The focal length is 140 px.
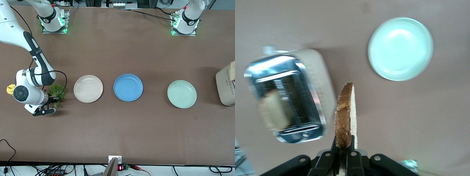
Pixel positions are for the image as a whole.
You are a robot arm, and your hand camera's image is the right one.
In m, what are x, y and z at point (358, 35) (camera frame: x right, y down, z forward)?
(0.015, -0.180, 0.471)

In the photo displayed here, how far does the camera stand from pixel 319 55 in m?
0.470

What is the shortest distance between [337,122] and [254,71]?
306mm

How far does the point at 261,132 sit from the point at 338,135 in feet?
2.096

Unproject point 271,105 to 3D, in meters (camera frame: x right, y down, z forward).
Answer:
(-0.201, 0.039, 0.344)

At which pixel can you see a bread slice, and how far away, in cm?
(345,115), 14.1 cm

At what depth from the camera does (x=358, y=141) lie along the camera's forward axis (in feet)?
2.020

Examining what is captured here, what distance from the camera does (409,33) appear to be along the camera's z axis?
0.456m

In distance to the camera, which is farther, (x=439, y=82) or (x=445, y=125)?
(x=445, y=125)

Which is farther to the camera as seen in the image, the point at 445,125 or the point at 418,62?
the point at 445,125

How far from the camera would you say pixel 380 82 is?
1.714 ft

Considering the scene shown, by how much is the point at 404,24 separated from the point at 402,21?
0.44 inches

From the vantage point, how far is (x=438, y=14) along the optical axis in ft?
1.449

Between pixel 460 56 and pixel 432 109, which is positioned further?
pixel 432 109

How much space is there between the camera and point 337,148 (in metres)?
0.132

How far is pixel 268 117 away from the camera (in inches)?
13.06

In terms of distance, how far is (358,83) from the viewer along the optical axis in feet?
1.728

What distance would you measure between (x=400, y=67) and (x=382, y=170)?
0.440 m
